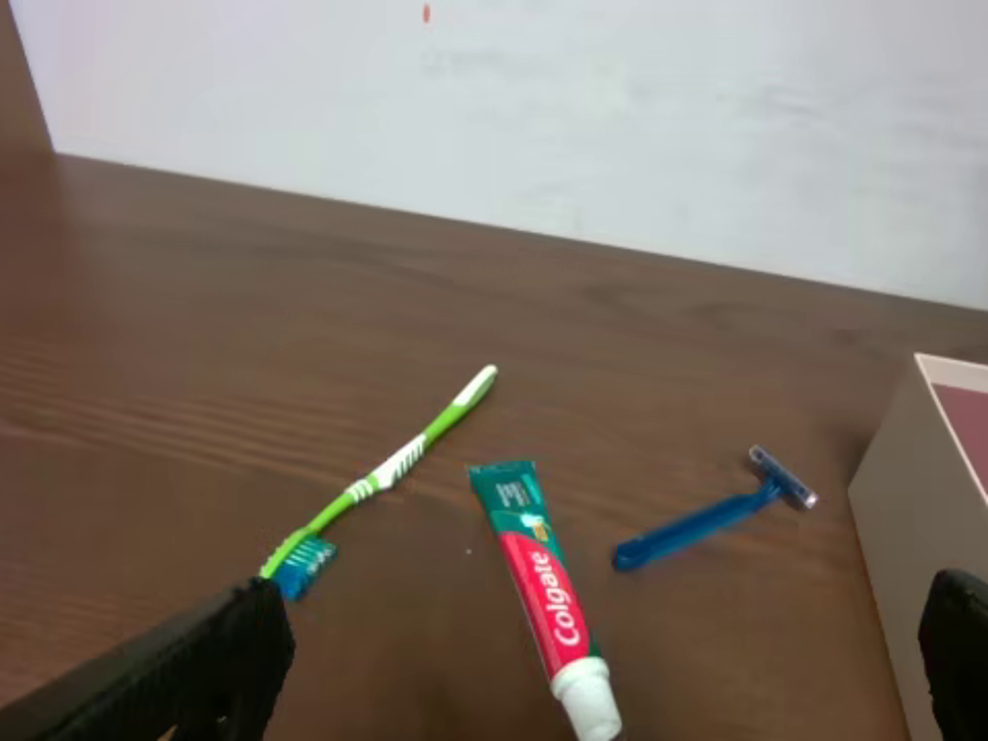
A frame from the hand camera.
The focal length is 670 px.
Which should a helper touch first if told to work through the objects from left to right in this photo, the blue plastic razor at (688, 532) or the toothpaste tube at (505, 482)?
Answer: the toothpaste tube
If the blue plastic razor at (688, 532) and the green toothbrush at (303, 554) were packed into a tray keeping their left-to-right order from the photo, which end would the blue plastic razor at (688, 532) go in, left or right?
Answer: right
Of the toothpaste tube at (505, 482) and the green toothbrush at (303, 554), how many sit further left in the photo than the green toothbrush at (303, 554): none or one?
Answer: none
